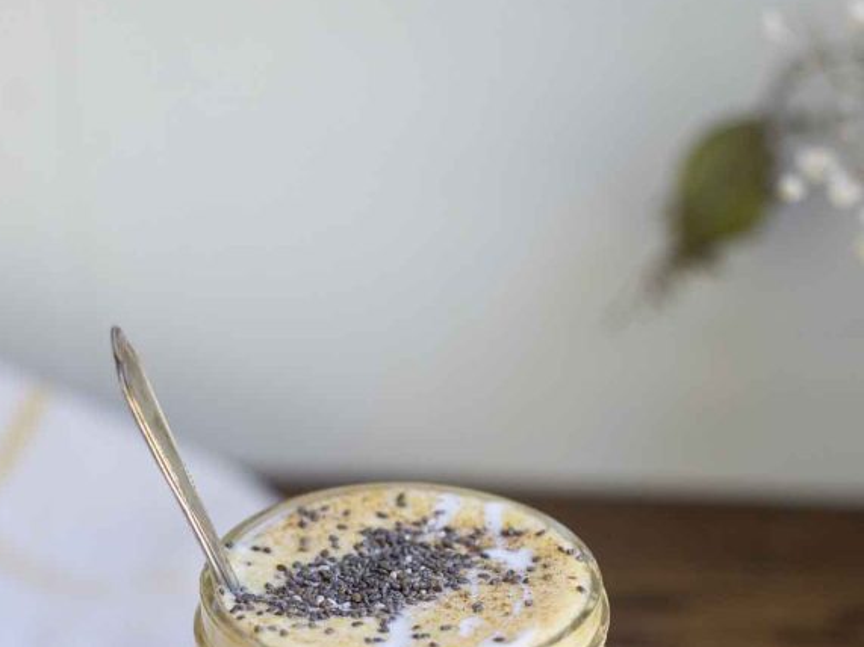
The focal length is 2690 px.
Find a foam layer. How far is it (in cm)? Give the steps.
Position in the image: (409, 578)
Edges: (236, 572), (596, 581)
Apparent span = √((596 − 236)² + (581 − 572)²) = 360 px
Real span ≈ 6.5 cm
Distance = focal length × real span ÷ apparent span = 2690 × 6.5 ÷ 360 = 48.6 cm
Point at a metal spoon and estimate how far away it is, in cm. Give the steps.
Position in the image: (168, 455)
Edges: (111, 328), (232, 591)
Apparent span = √((232 − 111)² + (591 − 328)²) = 289 px
Real span ≈ 5.2 cm
Distance = focal length × real span ÷ apparent span = 2690 × 5.2 ÷ 289 = 48.4 cm
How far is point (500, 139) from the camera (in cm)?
69.6
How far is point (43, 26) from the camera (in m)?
0.693
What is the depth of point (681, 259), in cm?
69.6
